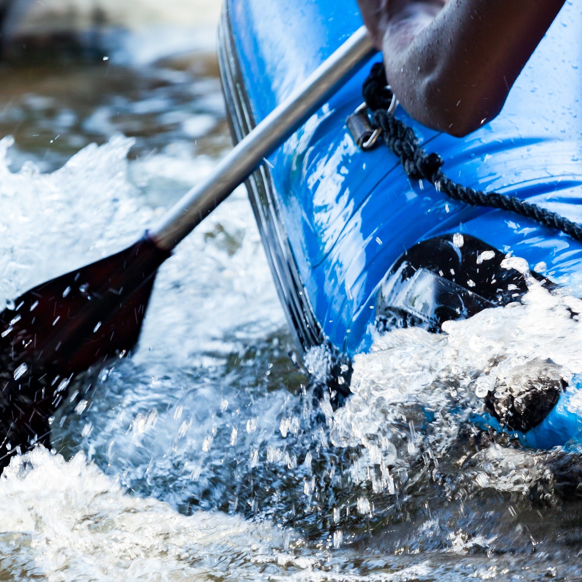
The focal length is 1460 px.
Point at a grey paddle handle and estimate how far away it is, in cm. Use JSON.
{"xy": [263, 140], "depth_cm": 176.3}
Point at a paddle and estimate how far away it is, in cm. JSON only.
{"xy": [75, 320], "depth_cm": 174.9}
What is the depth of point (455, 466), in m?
1.416
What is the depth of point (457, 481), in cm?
141.1
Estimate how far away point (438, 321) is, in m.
1.363
